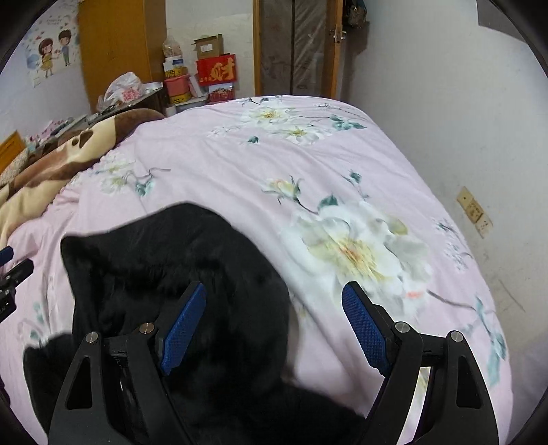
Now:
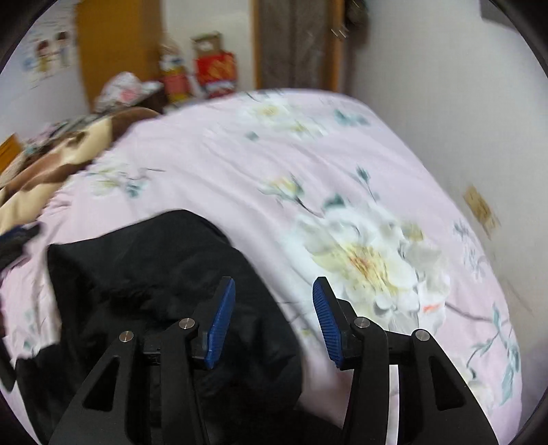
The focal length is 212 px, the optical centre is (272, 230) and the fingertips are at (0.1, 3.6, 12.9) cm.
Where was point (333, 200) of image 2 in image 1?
[327, 199]
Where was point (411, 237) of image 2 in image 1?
[396, 232]
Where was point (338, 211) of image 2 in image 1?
[331, 209]
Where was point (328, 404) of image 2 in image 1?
[322, 380]
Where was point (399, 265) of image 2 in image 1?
[385, 256]
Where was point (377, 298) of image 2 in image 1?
[365, 284]
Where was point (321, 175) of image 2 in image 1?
[317, 176]
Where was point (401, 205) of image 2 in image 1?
[389, 204]
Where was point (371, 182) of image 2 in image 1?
[362, 183]
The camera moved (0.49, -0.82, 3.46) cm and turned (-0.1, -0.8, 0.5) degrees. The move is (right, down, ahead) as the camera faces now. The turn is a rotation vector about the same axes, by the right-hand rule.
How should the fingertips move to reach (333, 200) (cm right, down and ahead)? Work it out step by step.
Same point in image 1: (327, 199)
Lens distortion: small
Without the rotation = (327, 199) rotated by (0.1, 0.8, -0.5) degrees = (330, 198)
Parallax in x = 330 - 333 = -3 px, too small to triangulate
Depth by eye ≈ 28.9 cm
Right of the camera ≈ 8.5 cm
Down from the camera ≈ -4.2 cm
From the fingertips = (right, down, depth) - fingertips = (8.5, -4.2, 28.9) - (0.1, 3.6, 12.9) = (8.4, -7.8, 16.0) cm
Between the fingers? no
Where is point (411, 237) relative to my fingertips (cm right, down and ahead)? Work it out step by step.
Same point in image 1: (396, 232)
Lens distortion: too large to triangulate
Depth by eye ≈ 21.4 cm
Right of the camera ≈ 16.6 cm
Down from the camera ≈ 0.8 cm
From the fingertips = (right, down, depth) - fingertips = (16.6, 0.8, 21.4) - (0.1, 3.6, 12.9) = (16.5, -2.8, 8.5) cm
Between the fingers? no
